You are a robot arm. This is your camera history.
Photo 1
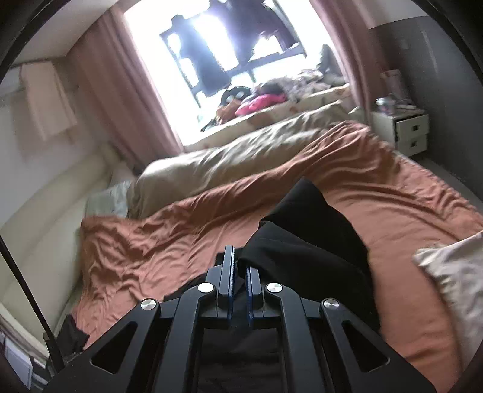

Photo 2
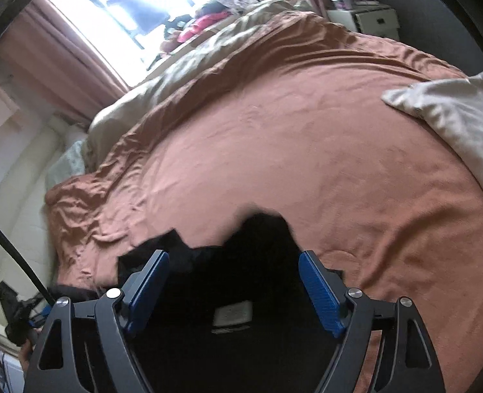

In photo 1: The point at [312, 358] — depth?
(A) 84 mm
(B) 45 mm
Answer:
B
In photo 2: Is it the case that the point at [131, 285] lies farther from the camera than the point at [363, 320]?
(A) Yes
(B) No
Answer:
A
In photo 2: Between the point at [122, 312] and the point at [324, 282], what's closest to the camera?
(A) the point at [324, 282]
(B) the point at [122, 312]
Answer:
B
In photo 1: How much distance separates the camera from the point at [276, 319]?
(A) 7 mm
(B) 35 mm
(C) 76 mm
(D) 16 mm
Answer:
C
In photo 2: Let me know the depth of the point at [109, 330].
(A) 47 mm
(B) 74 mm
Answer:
A
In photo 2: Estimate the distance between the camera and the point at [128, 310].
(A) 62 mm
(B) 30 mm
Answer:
A
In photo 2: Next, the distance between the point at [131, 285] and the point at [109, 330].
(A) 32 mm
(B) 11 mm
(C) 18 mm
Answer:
A
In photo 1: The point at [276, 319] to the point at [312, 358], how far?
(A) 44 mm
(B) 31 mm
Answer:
B
